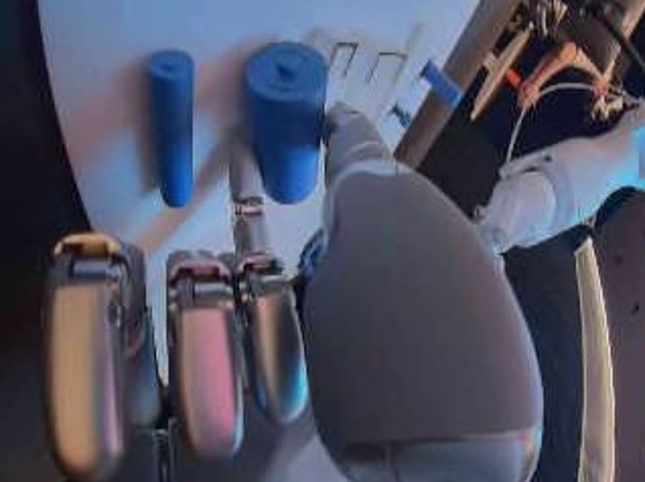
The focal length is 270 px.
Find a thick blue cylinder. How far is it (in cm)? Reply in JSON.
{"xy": [171, 71], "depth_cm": 7.1}
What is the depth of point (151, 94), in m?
0.073
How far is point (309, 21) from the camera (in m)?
0.115
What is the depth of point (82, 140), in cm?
7.1
